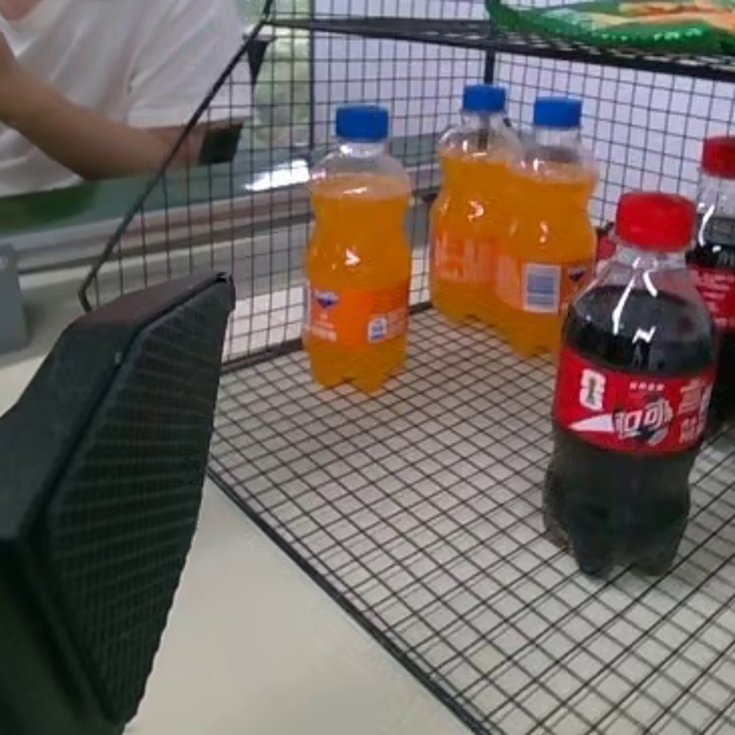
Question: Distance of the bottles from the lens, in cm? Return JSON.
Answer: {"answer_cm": 32.3}

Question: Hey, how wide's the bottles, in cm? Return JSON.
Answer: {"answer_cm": 6.6}

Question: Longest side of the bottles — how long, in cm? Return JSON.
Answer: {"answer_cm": 15.8}

